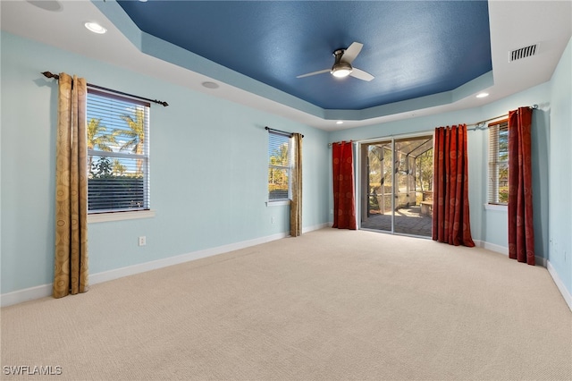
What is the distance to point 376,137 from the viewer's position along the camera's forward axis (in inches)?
235

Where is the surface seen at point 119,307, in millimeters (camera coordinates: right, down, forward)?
(-1539, 1077, 2371)

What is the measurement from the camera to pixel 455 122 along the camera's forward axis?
4895 millimetres

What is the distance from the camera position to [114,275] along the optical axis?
3047mm

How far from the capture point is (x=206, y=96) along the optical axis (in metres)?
4.02

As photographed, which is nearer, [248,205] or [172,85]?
[172,85]

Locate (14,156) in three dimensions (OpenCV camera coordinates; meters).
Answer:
(-2.57, -0.33, 2.44)

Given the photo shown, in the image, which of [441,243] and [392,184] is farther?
[392,184]

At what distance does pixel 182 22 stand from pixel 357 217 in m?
5.28

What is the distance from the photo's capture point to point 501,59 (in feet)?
9.45

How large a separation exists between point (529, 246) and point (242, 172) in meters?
4.44

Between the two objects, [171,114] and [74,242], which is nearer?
[74,242]

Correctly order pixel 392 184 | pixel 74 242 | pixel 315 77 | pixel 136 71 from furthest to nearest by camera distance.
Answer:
pixel 392 184
pixel 315 77
pixel 136 71
pixel 74 242

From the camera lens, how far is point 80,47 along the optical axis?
2660 mm

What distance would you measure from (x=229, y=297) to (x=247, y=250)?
179cm

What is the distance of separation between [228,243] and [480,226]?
4.48m

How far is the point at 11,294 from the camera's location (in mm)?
2402

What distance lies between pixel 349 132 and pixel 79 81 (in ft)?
17.5

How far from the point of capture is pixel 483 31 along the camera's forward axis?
2768mm

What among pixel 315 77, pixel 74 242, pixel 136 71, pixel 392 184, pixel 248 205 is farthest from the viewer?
pixel 392 184

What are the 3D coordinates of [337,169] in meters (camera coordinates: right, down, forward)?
(1.30, -0.53, 6.51)

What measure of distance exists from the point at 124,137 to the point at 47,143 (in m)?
0.73

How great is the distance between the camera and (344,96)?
4848 mm
